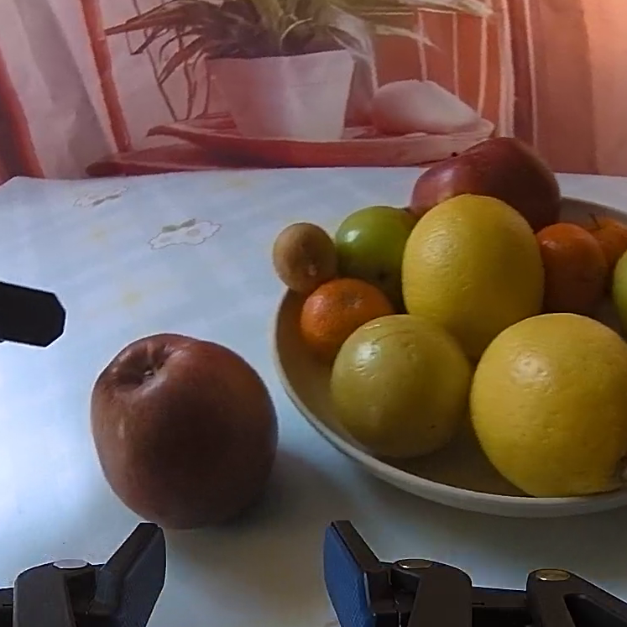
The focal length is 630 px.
If a horizontal line sweeps up the photo from its bottom edge, which would it touch first, the round orange @ column 338, row 307 or the brown apple @ column 180, row 413?
the brown apple
Ranking the objects by how close they appear to the image's bottom edge, closest first, does the brown apple @ column 180, row 413 rank above the round orange @ column 338, row 307?
yes
From the camera's view, would pushing the brown apple @ column 180, row 413 on its left side make it slide toward the round orange @ column 338, row 307?
yes
Would tapping the brown apple @ column 180, row 413 from the left move it closer to the middle of the image?
yes
